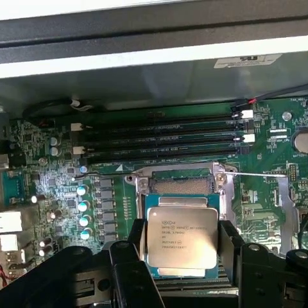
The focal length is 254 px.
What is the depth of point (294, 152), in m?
0.229
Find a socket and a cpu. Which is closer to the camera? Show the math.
Socket: pixel (182, 186), depth ≈ 22.8 cm
Cpu: pixel (180, 239), depth ≈ 14.1 cm
Depths: 14.1 < 22.8
Closer to the camera: cpu
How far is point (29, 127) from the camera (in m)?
0.240
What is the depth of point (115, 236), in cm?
23.4
